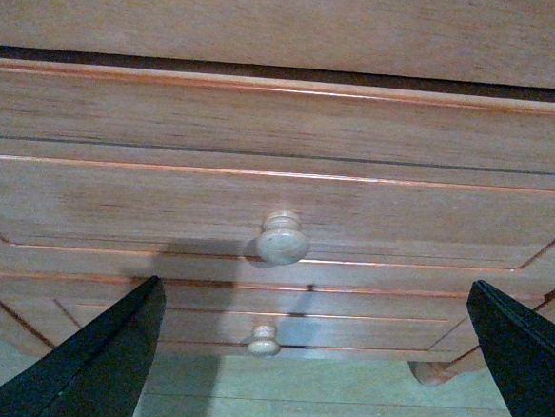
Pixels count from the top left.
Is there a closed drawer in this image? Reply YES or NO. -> YES
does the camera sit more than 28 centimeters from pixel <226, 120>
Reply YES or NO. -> NO
